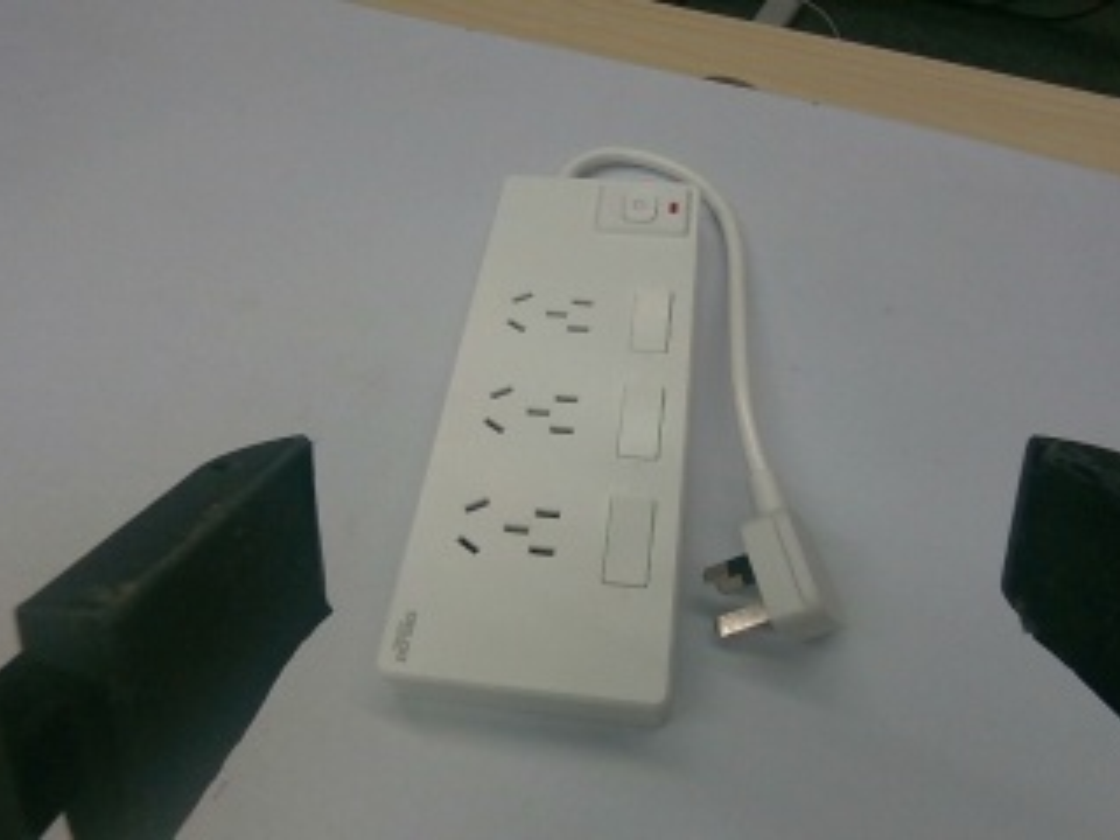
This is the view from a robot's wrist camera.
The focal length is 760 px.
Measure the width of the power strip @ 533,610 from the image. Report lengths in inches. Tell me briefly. The breadth of the power strip @ 533,610 is about 3.3 in.
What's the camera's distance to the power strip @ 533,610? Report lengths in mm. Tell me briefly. From the viewpoint of this photo, the power strip @ 533,610 is 227 mm away.
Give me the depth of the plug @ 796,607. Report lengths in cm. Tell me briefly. The camera is separated from the plug @ 796,607 by 21.6 cm.
